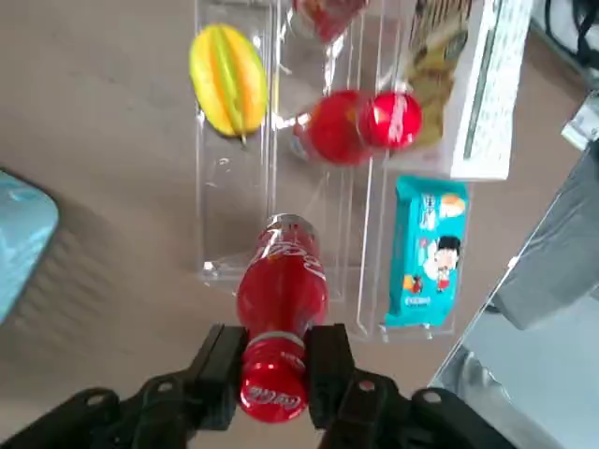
Which way, right or left, should the view swing so the shot moves off the red drink bottle located at 350,125 and onto the yellow fruit located at 227,74?
left
After rotating this photo by 360 degrees, is the yellow fruit located at 227,74 to the left or right of the red drink bottle located at 350,125?
left
